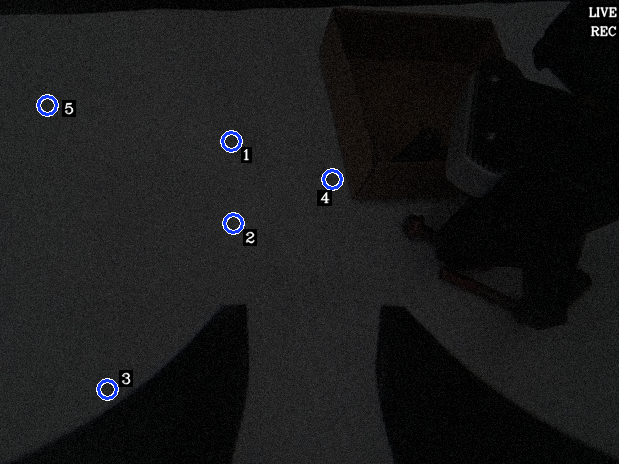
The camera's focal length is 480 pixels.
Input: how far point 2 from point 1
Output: 69 mm
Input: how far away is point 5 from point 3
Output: 202 mm
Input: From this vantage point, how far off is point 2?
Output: 337 mm
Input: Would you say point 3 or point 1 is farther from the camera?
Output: point 1
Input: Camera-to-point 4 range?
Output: 373 mm
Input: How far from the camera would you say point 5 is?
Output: 343 mm
